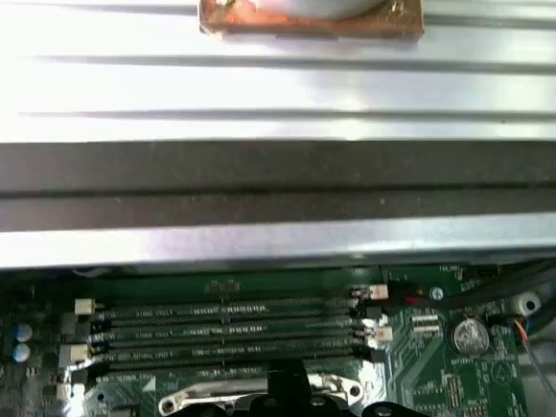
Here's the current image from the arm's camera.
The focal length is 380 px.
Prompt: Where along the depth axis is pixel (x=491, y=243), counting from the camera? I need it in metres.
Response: 0.062

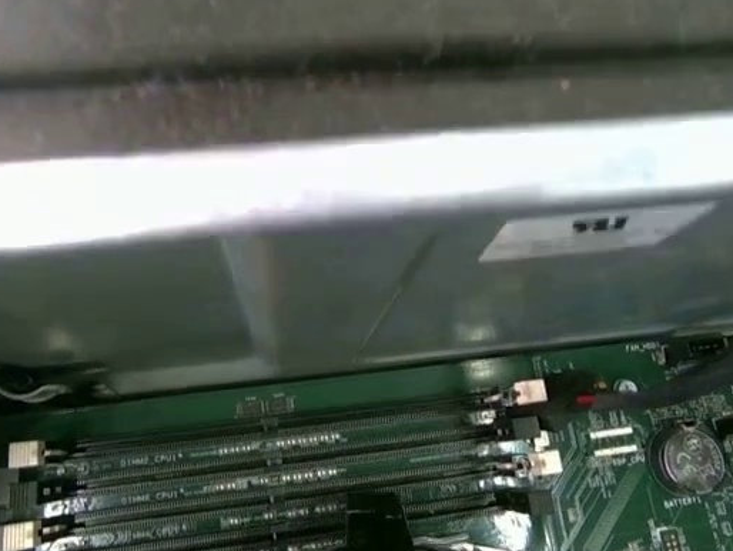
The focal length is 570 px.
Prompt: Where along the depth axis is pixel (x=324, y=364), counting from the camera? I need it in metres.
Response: 0.163

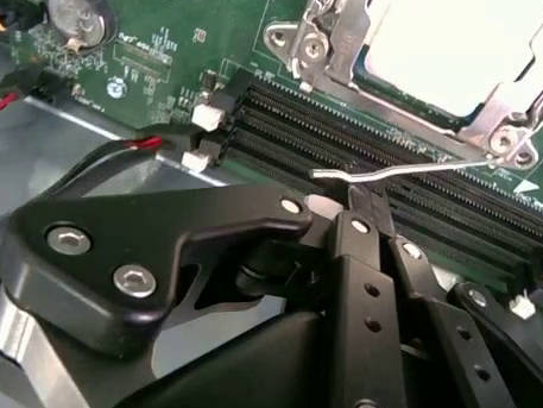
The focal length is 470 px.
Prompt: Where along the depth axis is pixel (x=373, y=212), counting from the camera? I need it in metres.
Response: 0.138

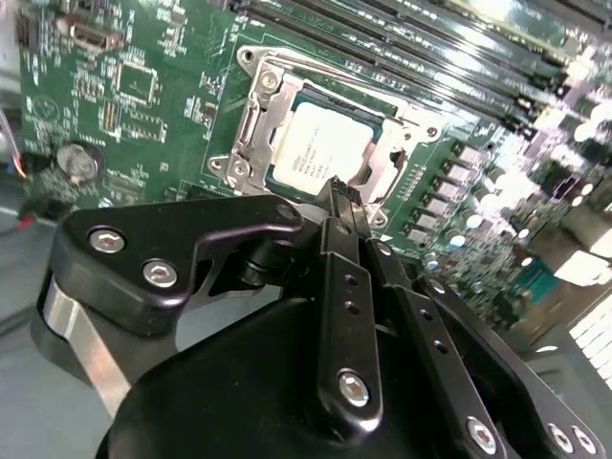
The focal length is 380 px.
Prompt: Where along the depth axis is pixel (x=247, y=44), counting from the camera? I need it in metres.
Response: 0.164

